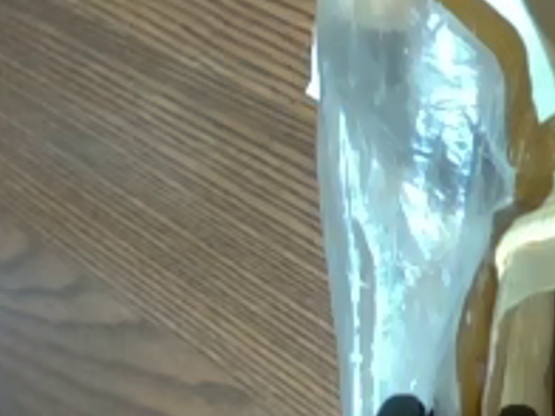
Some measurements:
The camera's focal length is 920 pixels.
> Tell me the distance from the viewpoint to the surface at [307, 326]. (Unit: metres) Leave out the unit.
0.256
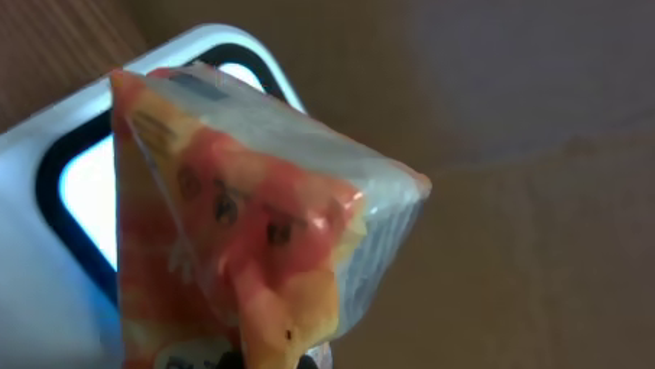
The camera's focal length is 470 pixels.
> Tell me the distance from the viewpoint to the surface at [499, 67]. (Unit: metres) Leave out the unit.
0.189
